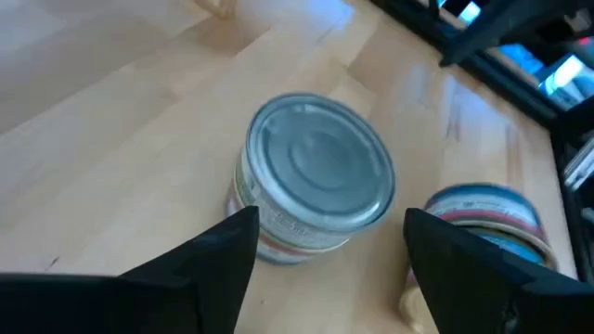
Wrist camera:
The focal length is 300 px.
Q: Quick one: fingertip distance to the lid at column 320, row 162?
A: 51mm
